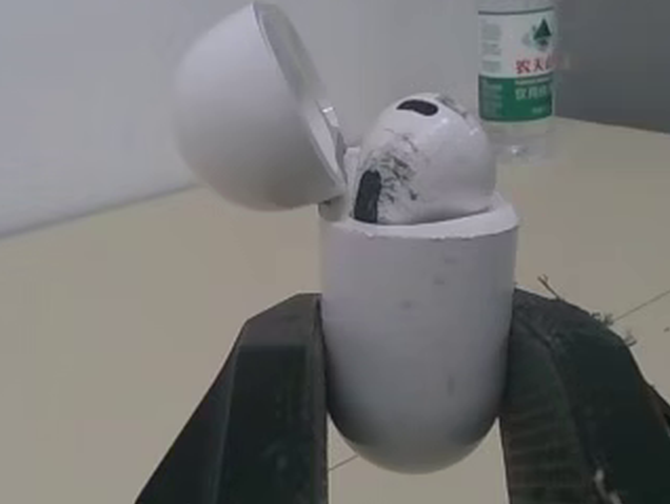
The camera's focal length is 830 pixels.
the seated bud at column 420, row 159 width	0.5 in
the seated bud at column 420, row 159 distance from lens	3.1 in
